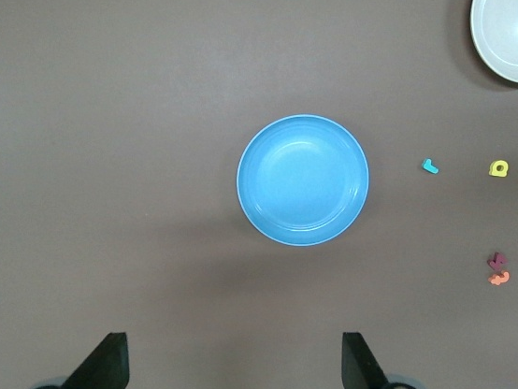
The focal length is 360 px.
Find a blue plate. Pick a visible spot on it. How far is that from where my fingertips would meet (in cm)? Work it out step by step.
Where the fingertips would meet: pixel (236, 340), depth ≈ 16.4 cm
Blue plate: pixel (302, 180), depth ≈ 55.7 cm
Forward = object depth - fingertip depth = 55.7 - 16.4 = 39.3 cm
Right of the fingertips ≈ 7.7 cm
Down from the fingertips ≈ -9.7 cm
Total distance = sqrt(forward^2 + right^2 + down^2) = sqrt(39.3^2 + 7.7^2 + (-9.7)^2) = 41.2 cm
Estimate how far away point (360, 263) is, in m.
0.590
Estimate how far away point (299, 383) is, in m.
0.630
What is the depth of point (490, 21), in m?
0.517
